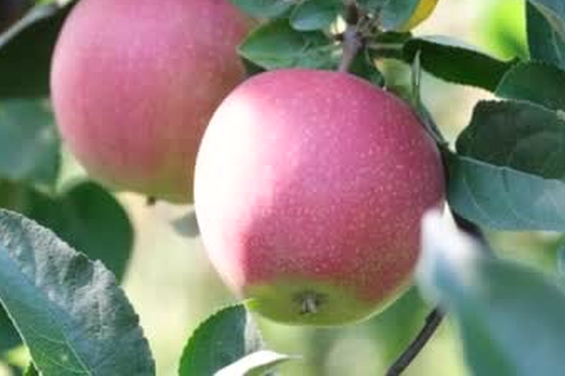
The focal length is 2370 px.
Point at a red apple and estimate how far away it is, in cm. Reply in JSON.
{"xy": [315, 196], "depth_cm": 68.5}
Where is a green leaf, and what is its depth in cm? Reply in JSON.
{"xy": [535, 172], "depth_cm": 69.7}
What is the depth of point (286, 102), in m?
0.700
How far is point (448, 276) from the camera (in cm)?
48.0
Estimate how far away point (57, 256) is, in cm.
68.4
